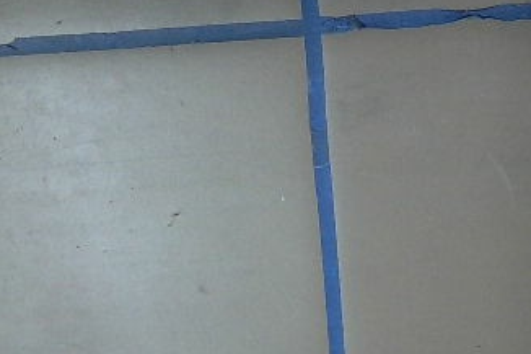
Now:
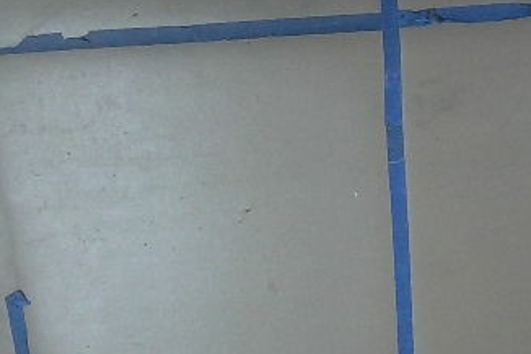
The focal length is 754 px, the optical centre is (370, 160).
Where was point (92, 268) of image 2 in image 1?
[26, 270]
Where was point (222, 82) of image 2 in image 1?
[147, 88]
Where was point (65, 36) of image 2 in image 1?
out of view
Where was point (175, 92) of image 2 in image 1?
[101, 98]
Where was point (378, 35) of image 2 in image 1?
[300, 41]
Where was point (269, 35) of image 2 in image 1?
[193, 41]
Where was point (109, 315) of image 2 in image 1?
[45, 316]
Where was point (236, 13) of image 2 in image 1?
[160, 20]
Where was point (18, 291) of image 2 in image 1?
out of view
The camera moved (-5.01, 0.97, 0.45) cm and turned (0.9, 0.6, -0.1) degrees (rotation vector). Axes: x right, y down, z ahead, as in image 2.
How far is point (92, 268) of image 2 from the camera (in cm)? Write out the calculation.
In image 1: (26, 270)
Lens distortion: small
Corrected for the turn = (26, 270) rotated by (-0.9, -0.6, 0.1) degrees = (15, 282)
Shift in x = 15 - 92 = -77 px
Pixels from centre = 15 - 370 = -355 px
Depth = (focal length * move right - pixels from centre * move ahead) / shift = (754 * (-5.01) - (-355) * 0.45) / (-77) = (-3777.54 - (-159.75)) / (-77) = -3617.79 / (-77) = 47.0 cm
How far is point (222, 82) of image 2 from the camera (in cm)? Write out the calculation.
In image 1: (147, 88)
Lens distortion: small
Corrected for the turn = (147, 88) rotated by (-0.9, -0.6, 0.1) degrees = (139, 99)
Shift in x = 139 - 222 = -83 px
Pixels from centre = 139 - 370 = -231 px
Depth = (focal length * move right - pixels from centre * move ahead) / shift = (754 * (-5.01) - (-231) * 0.45) / (-83) = (-3777.54 - (-103.95)) / (-83) = -3673.59 / (-83) = 44.3 cm
